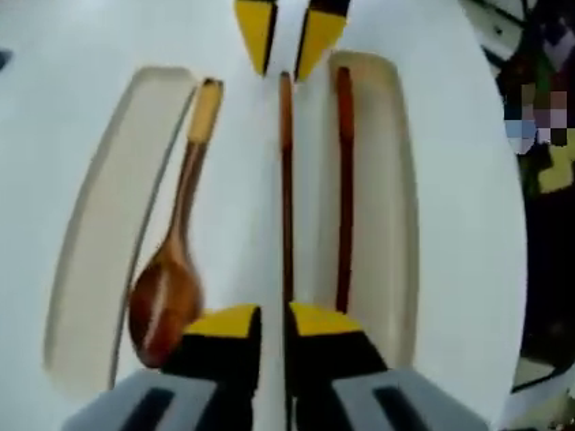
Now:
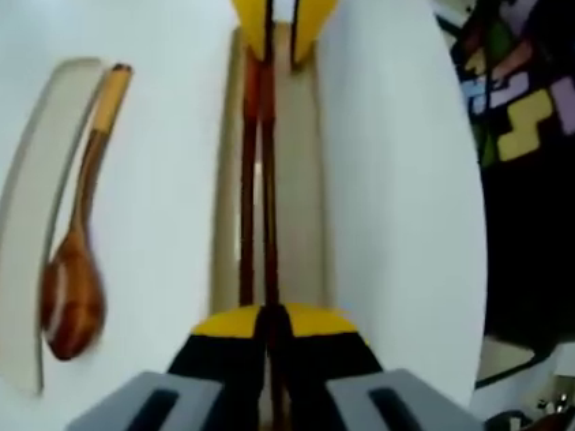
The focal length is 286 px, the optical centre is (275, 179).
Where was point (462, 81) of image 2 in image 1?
[507, 113]
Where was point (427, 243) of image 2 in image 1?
[483, 262]
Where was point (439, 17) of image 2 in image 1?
[485, 48]
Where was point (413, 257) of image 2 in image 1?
[472, 273]
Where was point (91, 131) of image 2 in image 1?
[188, 142]
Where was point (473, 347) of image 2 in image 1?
[511, 354]
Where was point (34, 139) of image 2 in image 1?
[116, 143]
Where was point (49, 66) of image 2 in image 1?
[127, 71]
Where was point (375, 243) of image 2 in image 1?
[445, 261]
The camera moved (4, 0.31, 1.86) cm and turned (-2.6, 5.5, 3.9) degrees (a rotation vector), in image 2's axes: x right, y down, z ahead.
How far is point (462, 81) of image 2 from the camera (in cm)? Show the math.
Same point in image 1: (507, 113)
Lens distortion: too large to triangulate
Depth by eye ≈ 23.7 cm
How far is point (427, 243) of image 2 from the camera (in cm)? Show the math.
Same point in image 1: (483, 262)
Lens distortion: too large to triangulate
Depth by eye ≈ 14.2 cm
